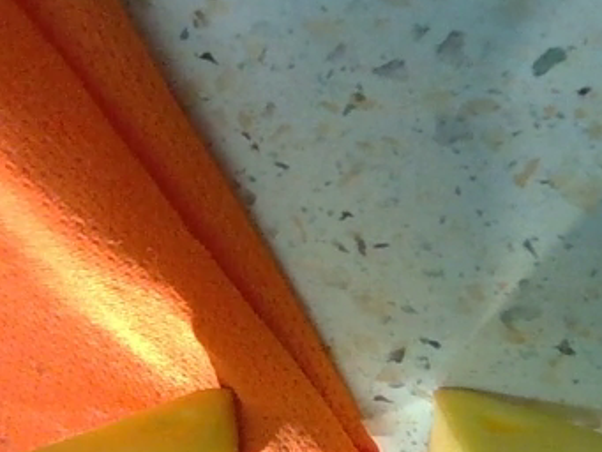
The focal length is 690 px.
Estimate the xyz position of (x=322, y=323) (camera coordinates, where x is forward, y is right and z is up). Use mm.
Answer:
(92, 3, -13)

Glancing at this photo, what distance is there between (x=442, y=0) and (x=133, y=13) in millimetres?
36

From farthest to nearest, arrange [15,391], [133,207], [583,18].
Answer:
1. [15,391]
2. [133,207]
3. [583,18]

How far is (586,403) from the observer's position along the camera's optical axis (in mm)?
83

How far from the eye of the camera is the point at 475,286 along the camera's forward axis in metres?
0.080

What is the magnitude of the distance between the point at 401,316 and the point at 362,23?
3.7 centimetres

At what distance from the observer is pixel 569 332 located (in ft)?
0.258

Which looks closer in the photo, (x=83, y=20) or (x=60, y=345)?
(x=83, y=20)

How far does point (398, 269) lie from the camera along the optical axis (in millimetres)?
83

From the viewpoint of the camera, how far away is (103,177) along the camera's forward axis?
86mm

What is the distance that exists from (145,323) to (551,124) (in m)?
0.058

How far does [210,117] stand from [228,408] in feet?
0.120

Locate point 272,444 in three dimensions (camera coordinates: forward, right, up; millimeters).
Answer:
(98, -4, -30)

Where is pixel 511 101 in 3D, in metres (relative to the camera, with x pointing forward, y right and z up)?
(0.067, 0.021, 0.012)

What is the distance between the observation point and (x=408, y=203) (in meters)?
0.078

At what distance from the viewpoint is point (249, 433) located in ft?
0.321

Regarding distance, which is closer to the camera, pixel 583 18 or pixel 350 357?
pixel 583 18

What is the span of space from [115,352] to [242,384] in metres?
0.020

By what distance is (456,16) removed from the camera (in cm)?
6.5

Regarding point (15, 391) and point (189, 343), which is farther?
point (15, 391)

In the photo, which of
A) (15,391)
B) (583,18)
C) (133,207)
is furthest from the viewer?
(15,391)

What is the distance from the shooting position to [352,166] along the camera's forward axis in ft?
0.256
